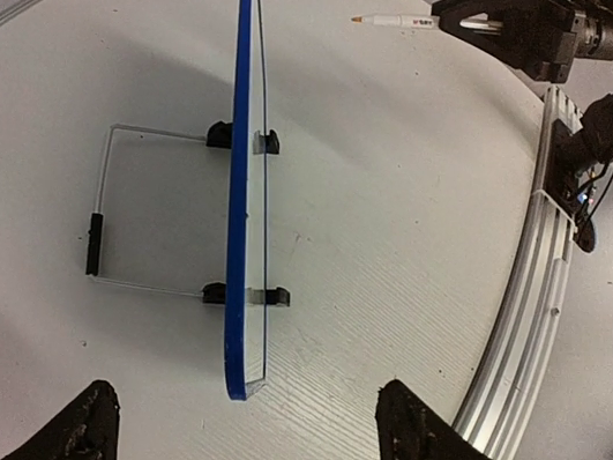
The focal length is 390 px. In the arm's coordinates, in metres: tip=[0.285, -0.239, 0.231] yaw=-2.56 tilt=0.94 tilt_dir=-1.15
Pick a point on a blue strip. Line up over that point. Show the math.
Blue strip: pixel (241, 97)
Spot straight below the gripper: (239, 398)
Offset right in the image: about -0.003 m
Offset up in the image: about 0.104 m
Image right, in the arm's axes = (cos(yaw), sin(yaw)) = (cos(-2.56), sin(-2.56)) = (-0.836, -0.549)
Image up, in the arm's axes = (-sin(yaw), cos(yaw)) = (0.549, -0.836)
Move = offset right * image right + offset up * image up = -0.003 * (-0.836, -0.549) + 0.104 * (0.549, -0.836) = (0.060, -0.085) m
Target = tip + move = (0.285, -0.239) + (0.060, -0.085) = (0.345, -0.324) m
Distance to move = sqrt(0.060^2 + (-0.085)^2) = 0.104 m
Lined up before the move (within 0.02 m)? 0.104 >= 0.02, so no
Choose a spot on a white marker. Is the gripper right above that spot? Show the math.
White marker: pixel (405, 22)
Spot straight below the gripper: (239, 398)
Offset right in the image: about 0.115 m
Offset up in the image: about 0.224 m
Image right, in the arm's axes = (cos(yaw), sin(yaw)) = (cos(-2.56), sin(-2.56)) = (-0.836, -0.549)
Image up, in the arm's axes = (-sin(yaw), cos(yaw)) = (0.549, -0.836)
Move = offset right * image right + offset up * image up = 0.115 * (-0.836, -0.549) + 0.224 * (0.549, -0.836) = (0.027, -0.250) m
Target = tip + move = (0.285, -0.239) + (0.027, -0.250) = (0.312, -0.489) m
Distance to move = sqrt(0.027^2 + (-0.250)^2) = 0.251 m
Lined up (within 0.02 m)? 0.251 >= 0.02, so no
